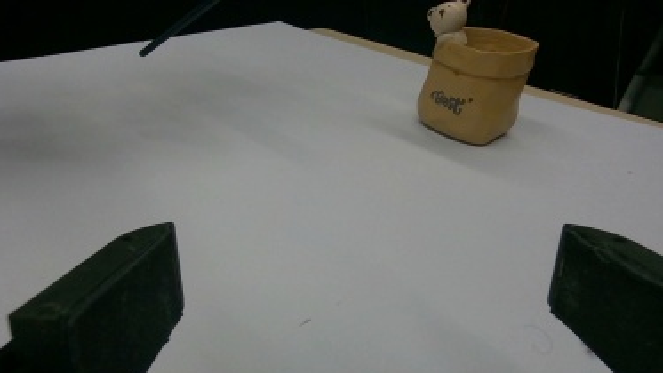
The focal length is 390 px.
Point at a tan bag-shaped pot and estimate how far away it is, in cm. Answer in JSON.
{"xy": [477, 75], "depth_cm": 29.2}
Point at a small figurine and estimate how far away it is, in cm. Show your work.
Pixel: (447, 27)
Opposite edges: (431, 22), (464, 22)
Apparent size = 464 - 431 = 33 px
Actual size ≈ 2.5 cm
Depth = focal length × actual size / apparent size = 390 × 2.5 / 33 = 29.5 cm
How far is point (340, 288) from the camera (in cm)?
19.8
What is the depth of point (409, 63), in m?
0.507
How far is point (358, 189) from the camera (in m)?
0.271
